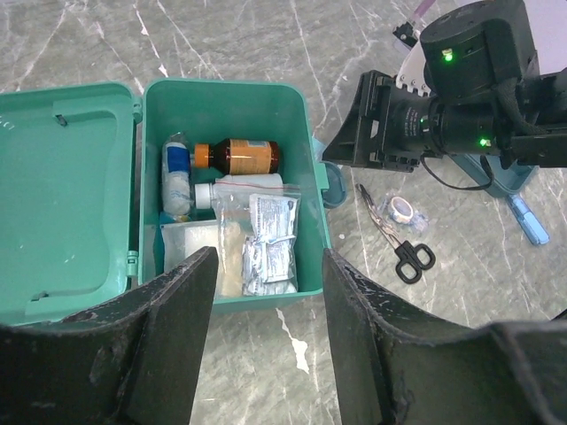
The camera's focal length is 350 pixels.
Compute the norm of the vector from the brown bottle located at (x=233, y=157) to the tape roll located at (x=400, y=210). roughly 8.9 inches
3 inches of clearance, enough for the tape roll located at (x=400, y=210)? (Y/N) Y
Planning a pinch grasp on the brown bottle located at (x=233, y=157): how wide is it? 1.6 inches wide.
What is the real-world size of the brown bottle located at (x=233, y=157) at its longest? Maybe 3.9 inches.
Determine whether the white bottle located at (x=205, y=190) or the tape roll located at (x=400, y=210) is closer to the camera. The white bottle is nearer.
